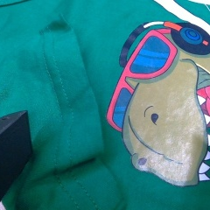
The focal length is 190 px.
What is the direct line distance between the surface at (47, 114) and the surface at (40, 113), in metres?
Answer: 0.003 m.
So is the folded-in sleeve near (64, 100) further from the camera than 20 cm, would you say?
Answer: No.
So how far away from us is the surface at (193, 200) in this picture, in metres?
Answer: 0.077 m.
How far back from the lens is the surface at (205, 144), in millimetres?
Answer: 86 mm.
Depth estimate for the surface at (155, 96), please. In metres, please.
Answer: 0.109 m.
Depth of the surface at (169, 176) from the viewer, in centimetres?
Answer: 8.1 cm.
